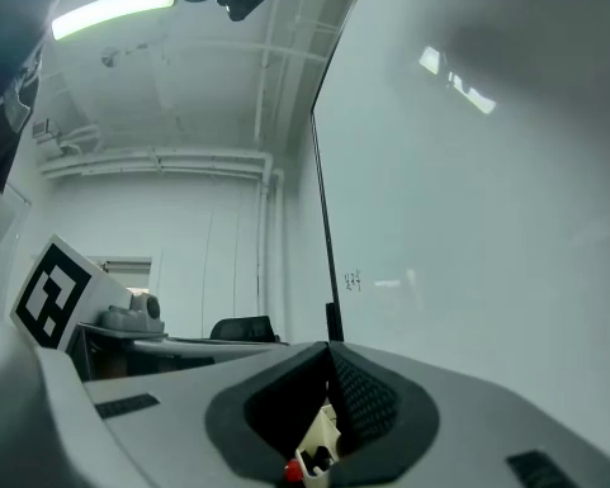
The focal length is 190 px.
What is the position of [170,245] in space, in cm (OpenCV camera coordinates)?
(-141.4, 1.2, 183.0)

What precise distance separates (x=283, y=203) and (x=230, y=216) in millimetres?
637

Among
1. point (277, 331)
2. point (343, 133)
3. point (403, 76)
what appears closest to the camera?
point (403, 76)

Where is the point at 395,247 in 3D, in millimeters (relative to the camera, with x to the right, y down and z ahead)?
(92, 4, 183)

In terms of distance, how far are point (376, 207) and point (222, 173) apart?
7.833 feet

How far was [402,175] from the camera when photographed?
172 mm

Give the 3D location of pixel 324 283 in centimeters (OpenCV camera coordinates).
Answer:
(13.2, 27.8, 132.4)

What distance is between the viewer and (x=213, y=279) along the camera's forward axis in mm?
1788

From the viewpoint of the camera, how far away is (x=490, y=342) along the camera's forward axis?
0.081 metres

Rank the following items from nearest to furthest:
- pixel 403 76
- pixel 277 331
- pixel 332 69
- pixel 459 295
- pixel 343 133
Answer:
pixel 459 295
pixel 403 76
pixel 343 133
pixel 332 69
pixel 277 331

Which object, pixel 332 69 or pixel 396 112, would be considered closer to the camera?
pixel 396 112

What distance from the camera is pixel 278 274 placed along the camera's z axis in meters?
1.894

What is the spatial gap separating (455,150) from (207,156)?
2471mm

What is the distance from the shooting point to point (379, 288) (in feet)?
0.673

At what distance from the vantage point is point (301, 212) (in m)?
2.107

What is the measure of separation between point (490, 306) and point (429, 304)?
53 mm

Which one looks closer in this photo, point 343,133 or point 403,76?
point 403,76

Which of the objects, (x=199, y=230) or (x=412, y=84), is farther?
(x=199, y=230)

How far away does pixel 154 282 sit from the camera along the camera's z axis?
1645mm

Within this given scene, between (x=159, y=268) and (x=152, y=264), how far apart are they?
0.089 metres

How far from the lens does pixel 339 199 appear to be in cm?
32.1

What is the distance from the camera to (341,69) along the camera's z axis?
1.046ft

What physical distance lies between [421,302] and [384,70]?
0.930ft
